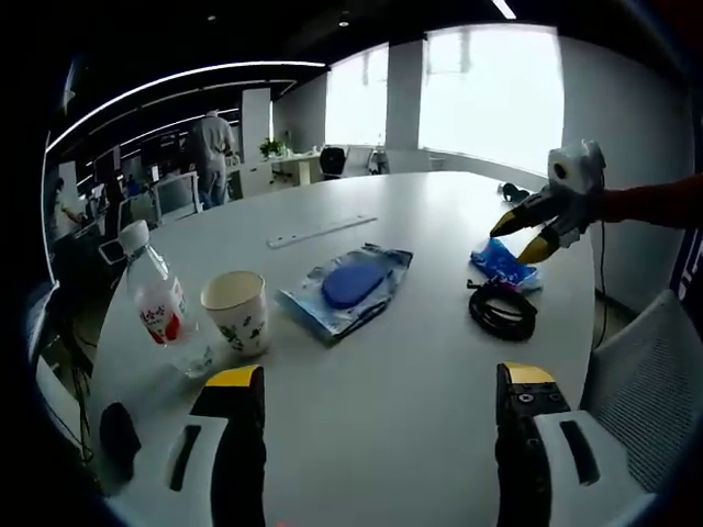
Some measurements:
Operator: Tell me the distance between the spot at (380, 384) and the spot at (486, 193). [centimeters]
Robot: about 113.2 cm
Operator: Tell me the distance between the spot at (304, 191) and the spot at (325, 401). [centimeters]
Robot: about 87.4 cm
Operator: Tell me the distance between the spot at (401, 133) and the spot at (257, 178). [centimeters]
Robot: about 203.6 cm
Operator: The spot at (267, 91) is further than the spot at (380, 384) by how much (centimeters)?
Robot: about 368.4 cm
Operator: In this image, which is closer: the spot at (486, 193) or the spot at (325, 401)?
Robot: the spot at (325, 401)
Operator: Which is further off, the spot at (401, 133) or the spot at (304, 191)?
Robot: the spot at (401, 133)
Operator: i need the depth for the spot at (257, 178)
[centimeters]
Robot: about 267.9 cm
